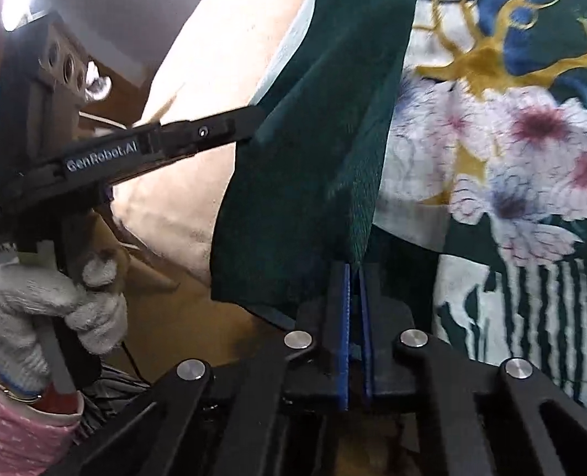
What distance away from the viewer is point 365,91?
160 millimetres

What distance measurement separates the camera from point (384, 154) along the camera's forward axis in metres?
0.14

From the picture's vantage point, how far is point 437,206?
0.13 m

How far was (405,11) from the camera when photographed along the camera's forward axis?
0.16 meters

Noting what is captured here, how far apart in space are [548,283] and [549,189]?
37 millimetres

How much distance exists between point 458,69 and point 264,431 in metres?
0.16

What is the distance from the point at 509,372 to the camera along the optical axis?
0.203 ft

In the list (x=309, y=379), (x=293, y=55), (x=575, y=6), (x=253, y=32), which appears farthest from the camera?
(x=253, y=32)

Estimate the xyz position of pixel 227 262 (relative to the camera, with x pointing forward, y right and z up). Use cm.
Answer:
(19.3, -3.8, -1.4)

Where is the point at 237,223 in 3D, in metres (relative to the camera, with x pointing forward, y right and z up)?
(0.190, -0.032, 0.008)

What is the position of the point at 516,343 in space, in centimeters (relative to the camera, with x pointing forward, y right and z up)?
(10.8, 8.3, -4.5)

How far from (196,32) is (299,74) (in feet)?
0.79

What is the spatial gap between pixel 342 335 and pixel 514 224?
83 millimetres

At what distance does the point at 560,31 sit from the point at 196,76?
0.30 metres

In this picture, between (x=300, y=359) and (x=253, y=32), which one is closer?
(x=300, y=359)

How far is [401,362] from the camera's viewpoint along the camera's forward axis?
2.97 inches

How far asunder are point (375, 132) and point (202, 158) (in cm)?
14.4

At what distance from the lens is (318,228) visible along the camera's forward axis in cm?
15.8

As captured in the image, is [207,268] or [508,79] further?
[207,268]

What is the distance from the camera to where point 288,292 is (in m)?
0.17

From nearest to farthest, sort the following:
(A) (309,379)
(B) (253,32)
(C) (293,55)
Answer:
(A) (309,379) < (C) (293,55) < (B) (253,32)

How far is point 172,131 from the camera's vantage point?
0.472 feet
